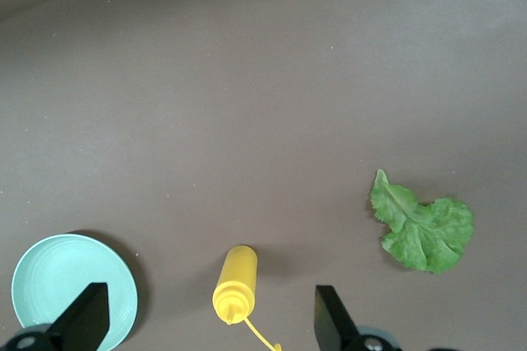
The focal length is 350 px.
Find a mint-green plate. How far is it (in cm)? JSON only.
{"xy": [63, 286], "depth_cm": 55.0}
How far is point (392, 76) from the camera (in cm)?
48.5
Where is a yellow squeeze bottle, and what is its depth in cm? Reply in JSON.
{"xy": [236, 284], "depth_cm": 39.3}
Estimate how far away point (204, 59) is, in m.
0.503
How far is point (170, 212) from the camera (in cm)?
53.0
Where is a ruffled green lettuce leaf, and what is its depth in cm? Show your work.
Location: (422, 227)
Opposite edges: (373, 209), (464, 247)
Size in the image = sqrt((464 - 373)^2 + (247 - 209)^2) = 99 px
Physical size ≈ 13.9 cm
Distance from the camera = focal length * physical size / size in the image = 350 * 13.9 / 99 = 49.1 cm
